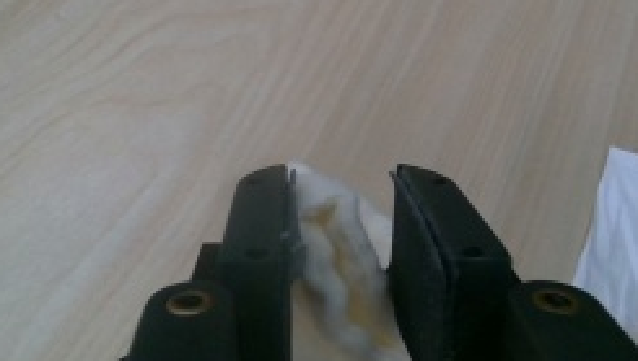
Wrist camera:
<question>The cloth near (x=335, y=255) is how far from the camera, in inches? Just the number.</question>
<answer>4.0</answer>
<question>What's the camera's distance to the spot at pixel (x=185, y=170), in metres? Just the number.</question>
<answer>0.146</answer>
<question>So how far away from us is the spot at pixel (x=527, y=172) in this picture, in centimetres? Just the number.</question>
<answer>19.6</answer>
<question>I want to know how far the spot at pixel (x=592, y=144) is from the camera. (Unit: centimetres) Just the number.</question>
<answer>21.5</answer>
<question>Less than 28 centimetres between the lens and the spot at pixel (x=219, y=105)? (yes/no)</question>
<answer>Yes.</answer>
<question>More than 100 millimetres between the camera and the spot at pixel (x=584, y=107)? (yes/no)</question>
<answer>Yes.</answer>
